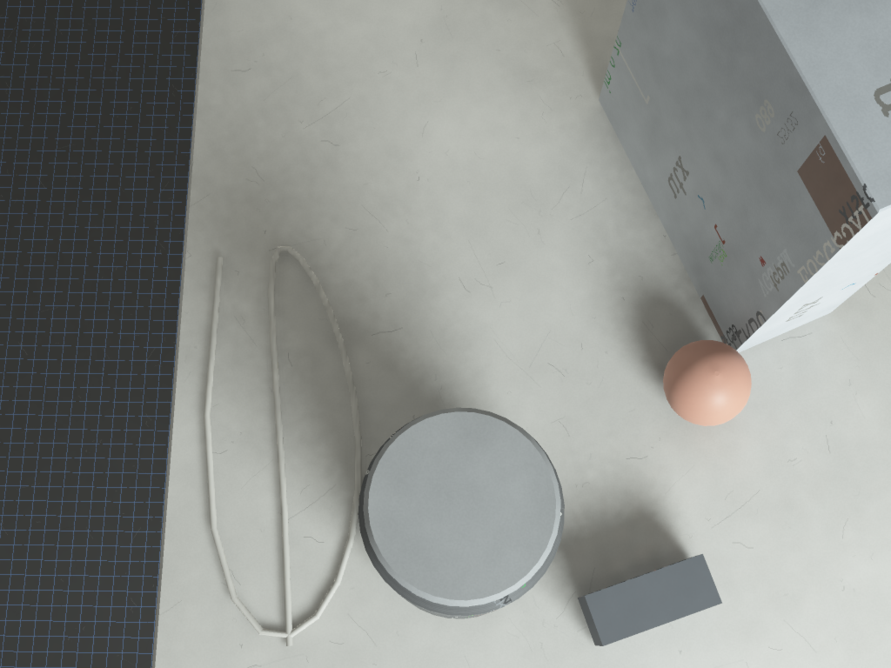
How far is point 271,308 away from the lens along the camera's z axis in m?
0.59

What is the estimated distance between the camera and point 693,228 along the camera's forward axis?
565 millimetres

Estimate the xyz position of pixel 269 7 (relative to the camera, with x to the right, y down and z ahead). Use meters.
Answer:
(-0.099, -0.184, 0.642)

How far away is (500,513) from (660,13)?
23.0 cm

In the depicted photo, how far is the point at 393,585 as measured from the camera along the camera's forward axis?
44.3 centimetres

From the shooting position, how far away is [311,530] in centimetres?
56.9

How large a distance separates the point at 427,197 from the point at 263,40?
0.13 metres

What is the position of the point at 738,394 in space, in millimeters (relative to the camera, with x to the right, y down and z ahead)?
(141, 29, 548)

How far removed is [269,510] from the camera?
0.57m

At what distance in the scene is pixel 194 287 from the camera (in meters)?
0.60

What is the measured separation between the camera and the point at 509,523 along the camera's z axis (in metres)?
0.43

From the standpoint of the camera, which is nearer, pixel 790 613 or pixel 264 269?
pixel 790 613

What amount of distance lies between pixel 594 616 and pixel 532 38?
1.038ft

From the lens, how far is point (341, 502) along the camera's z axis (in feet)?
1.88

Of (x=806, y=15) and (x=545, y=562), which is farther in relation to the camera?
(x=545, y=562)

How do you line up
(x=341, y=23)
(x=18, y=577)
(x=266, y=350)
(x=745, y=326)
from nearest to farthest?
(x=745, y=326), (x=266, y=350), (x=341, y=23), (x=18, y=577)

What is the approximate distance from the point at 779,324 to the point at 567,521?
0.466ft
